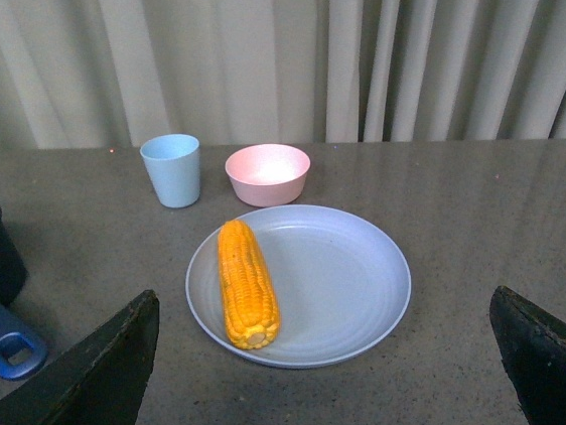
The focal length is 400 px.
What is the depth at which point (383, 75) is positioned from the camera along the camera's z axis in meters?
0.638

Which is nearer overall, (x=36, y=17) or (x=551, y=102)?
(x=36, y=17)

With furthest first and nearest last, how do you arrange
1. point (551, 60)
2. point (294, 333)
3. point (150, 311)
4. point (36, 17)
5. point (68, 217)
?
point (551, 60) → point (36, 17) → point (68, 217) → point (294, 333) → point (150, 311)

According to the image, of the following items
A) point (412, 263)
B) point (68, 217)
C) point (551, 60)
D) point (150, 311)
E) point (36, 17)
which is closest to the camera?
point (150, 311)

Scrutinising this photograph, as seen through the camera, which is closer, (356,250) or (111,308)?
(111,308)

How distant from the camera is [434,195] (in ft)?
1.837

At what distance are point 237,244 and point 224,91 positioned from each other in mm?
362

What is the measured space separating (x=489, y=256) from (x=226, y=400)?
328 mm

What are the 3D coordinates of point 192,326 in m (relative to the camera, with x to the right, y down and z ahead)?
(-0.084, 0.107, 0.377)

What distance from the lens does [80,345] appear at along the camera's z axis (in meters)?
0.078

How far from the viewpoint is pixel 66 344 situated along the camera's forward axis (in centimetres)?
36.4

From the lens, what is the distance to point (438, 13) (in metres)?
0.598

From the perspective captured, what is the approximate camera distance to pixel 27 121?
0.703m

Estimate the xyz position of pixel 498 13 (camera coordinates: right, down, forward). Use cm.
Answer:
(33.6, -31.1, 61.2)

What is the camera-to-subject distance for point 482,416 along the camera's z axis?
30.0 centimetres

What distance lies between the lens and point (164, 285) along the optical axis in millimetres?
425

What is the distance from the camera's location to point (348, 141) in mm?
710

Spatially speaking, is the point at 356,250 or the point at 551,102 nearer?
the point at 356,250

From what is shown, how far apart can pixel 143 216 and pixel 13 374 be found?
300 mm

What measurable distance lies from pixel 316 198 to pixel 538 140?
45.6 cm

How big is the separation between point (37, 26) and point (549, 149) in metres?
0.844

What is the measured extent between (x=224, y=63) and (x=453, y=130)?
0.430 metres

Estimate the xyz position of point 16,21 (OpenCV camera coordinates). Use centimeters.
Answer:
(-38.6, -27.7, 58.0)
